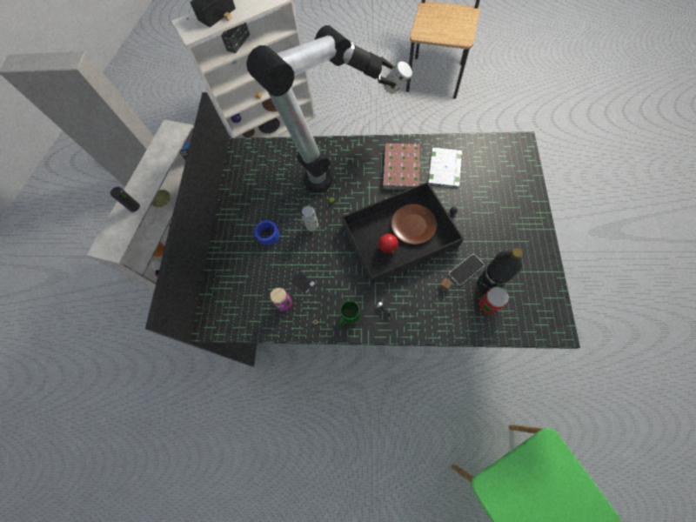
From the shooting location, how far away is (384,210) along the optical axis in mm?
1577

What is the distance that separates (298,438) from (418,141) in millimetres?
1702

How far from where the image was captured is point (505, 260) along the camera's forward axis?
3.863ft

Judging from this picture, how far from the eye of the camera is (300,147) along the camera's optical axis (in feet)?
4.50

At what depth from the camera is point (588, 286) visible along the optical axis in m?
2.23

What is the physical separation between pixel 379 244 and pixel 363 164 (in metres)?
0.45

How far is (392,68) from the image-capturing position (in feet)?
4.87

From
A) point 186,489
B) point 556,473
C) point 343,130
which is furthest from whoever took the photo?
point 343,130

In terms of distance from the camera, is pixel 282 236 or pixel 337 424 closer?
pixel 282 236

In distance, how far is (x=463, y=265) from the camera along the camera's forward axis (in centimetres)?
145.1

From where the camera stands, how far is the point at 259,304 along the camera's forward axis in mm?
1451

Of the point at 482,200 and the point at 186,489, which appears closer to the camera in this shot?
the point at 482,200

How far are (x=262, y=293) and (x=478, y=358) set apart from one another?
1358 mm

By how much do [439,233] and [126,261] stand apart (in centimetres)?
147.7

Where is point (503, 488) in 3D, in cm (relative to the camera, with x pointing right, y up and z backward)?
(63.6, -93.1, -147.5)

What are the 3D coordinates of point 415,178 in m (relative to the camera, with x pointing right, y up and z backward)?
(0.299, 0.364, -1.596)

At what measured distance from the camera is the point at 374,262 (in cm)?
148.6
